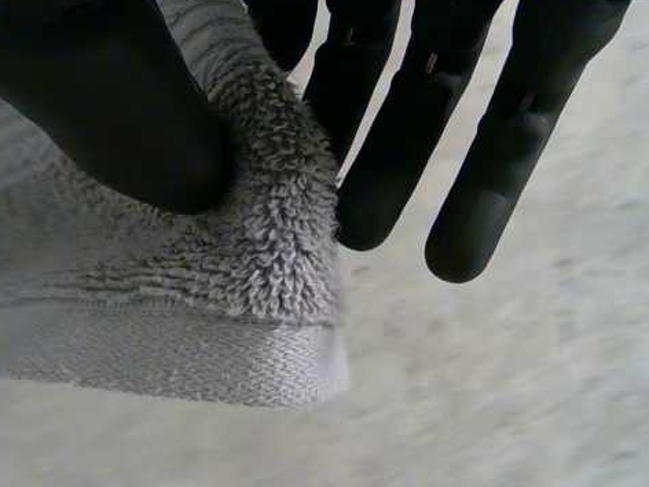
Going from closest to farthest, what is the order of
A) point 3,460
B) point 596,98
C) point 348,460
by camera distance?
point 3,460 < point 348,460 < point 596,98

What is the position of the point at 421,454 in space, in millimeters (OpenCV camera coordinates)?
(105, 230, 588)

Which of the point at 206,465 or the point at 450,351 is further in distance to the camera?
the point at 450,351

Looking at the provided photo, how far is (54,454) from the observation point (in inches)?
18.55

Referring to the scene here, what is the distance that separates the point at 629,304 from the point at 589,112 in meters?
0.24

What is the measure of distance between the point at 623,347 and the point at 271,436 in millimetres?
455

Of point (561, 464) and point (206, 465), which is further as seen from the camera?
point (561, 464)

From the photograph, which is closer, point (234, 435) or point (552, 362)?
point (234, 435)

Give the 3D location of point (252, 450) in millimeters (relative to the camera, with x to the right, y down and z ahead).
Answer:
(-72, 207, 529)

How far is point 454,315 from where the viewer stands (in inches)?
24.23

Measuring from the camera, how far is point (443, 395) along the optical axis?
603mm

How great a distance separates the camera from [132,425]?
496 millimetres

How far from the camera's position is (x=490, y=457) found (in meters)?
0.61

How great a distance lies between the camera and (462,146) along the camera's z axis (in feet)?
2.10

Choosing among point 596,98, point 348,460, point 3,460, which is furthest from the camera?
point 596,98

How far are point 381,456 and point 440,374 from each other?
0.360ft

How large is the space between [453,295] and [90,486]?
0.42 meters

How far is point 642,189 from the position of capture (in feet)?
2.35

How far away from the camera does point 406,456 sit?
58.2 cm

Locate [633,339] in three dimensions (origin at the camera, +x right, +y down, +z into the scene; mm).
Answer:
(385, 120, 693)

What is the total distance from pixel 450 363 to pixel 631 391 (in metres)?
0.26

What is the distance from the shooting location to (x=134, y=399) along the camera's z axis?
498 millimetres

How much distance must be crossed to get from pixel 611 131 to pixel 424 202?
27.9 cm
